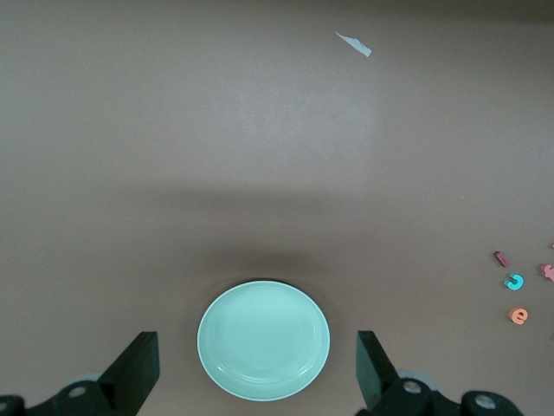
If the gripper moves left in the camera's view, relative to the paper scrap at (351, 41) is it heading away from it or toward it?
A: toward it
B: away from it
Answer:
B
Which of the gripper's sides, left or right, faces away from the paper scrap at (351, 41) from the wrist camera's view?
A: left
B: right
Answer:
A
